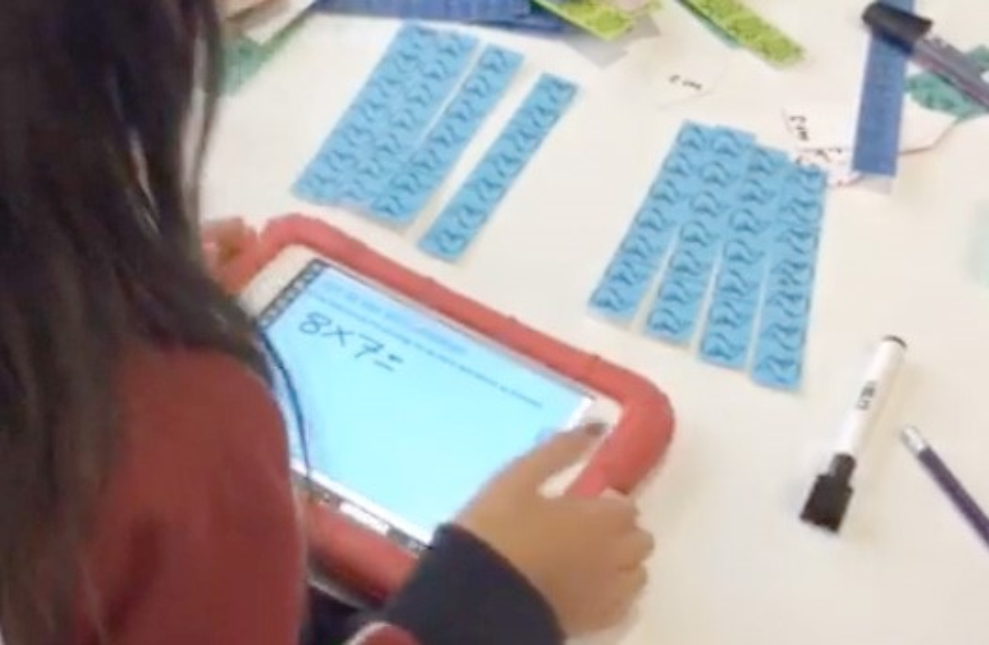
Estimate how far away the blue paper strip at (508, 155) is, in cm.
90.7
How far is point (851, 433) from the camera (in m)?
0.810
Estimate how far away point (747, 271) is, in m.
0.872
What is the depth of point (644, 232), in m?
0.883
